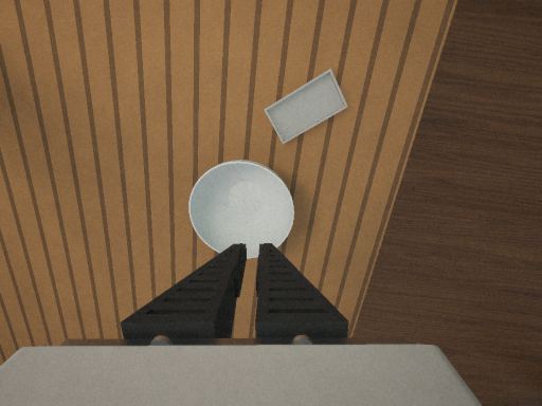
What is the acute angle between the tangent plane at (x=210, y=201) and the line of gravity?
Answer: 45 degrees.
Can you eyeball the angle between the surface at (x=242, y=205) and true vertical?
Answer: 90 degrees.
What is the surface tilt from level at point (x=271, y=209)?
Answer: 35 degrees.
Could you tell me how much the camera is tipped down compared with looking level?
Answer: 69 degrees.
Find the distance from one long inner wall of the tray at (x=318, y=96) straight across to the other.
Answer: 0.048 metres.
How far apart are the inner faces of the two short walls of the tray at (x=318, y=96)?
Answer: 0.095 metres.
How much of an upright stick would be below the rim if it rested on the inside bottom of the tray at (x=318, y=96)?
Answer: 0.008 metres.
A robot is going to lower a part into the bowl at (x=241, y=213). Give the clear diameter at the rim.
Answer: 0.141 metres.
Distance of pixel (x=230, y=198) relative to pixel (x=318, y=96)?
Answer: 0.198 metres.
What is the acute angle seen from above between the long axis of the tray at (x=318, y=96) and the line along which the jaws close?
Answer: 30 degrees.
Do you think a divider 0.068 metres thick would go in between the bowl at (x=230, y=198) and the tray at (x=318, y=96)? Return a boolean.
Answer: False
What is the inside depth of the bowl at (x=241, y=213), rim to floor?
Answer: 0.060 metres.
